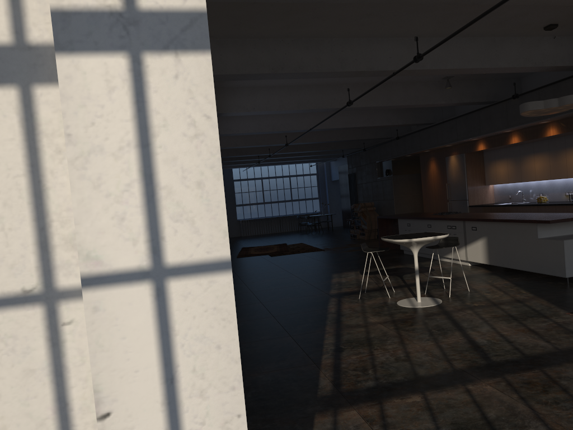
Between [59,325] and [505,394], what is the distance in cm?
329

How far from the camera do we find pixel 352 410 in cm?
365

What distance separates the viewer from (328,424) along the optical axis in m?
3.47

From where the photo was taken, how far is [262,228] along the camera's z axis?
26127 millimetres

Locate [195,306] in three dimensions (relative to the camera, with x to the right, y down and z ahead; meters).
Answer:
(-0.32, 0.23, 1.41)

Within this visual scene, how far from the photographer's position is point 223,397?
143 centimetres

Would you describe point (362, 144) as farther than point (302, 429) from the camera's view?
Yes

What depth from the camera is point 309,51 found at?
7375 millimetres

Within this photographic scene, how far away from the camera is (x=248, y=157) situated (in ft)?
67.3

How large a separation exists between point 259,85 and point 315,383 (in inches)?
283

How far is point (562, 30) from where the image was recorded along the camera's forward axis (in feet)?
26.7

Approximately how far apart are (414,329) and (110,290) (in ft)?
15.6

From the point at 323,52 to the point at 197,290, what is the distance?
6.66 meters

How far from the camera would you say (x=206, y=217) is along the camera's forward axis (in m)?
1.41

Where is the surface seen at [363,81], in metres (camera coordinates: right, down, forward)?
(1.18, -3.05, 10.49)

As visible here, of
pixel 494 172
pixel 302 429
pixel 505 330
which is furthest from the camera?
pixel 494 172

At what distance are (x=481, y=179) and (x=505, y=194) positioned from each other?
0.74m

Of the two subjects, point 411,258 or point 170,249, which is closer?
point 170,249

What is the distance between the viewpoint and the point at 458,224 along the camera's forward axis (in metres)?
9.91

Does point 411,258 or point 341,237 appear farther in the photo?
point 341,237

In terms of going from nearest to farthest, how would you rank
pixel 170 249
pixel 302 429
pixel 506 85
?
pixel 170 249
pixel 302 429
pixel 506 85

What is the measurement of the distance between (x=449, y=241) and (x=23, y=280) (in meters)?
6.78

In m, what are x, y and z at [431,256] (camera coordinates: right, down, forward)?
(2.81, 0.69, 11.28)
